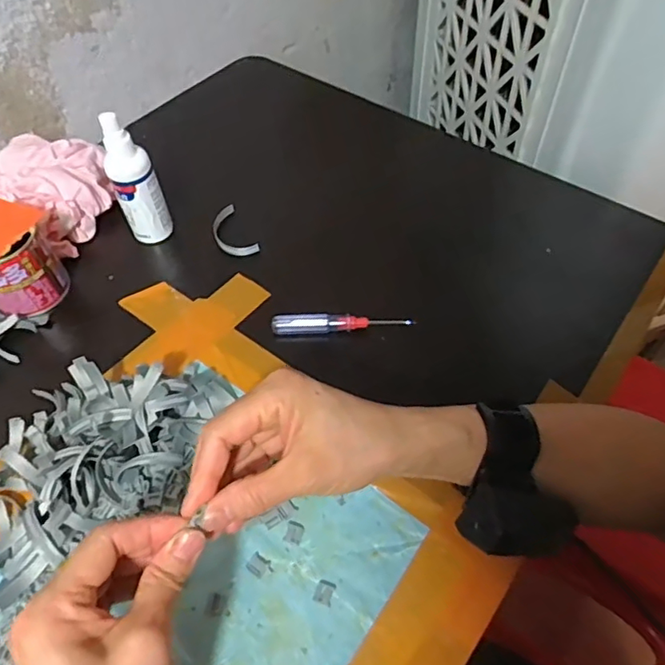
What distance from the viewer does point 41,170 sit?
51.8 cm

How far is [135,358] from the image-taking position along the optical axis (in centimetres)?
46.9

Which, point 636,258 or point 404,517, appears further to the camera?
point 636,258

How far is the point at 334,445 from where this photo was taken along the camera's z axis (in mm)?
296

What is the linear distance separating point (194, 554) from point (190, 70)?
2.010ft

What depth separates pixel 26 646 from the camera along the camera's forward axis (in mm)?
232

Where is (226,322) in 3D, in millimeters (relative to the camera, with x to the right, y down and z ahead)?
(-94, -9, 487)

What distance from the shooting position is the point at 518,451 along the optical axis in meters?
0.34

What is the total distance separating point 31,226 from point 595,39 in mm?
595

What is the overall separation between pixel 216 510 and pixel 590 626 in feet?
2.55

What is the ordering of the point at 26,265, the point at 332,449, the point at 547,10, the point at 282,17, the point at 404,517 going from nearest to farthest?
the point at 332,449
the point at 404,517
the point at 26,265
the point at 547,10
the point at 282,17

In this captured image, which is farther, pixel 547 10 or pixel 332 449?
pixel 547 10

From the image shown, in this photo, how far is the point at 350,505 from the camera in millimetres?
386

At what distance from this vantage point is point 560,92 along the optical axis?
653mm

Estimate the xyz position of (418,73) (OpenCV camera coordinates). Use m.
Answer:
(0.155, -0.464, 0.972)

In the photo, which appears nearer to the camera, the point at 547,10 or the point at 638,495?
the point at 638,495

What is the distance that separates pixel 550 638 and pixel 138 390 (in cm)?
78.8

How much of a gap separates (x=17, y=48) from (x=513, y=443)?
570 mm

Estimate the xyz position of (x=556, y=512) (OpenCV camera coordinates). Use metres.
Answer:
(0.139, 0.112, 0.339)

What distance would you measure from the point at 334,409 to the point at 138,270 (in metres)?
0.34

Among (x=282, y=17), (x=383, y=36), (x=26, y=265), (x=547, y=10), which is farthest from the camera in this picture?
(x=383, y=36)

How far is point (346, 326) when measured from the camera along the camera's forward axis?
1.539 ft

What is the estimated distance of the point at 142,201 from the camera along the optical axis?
50.0 centimetres
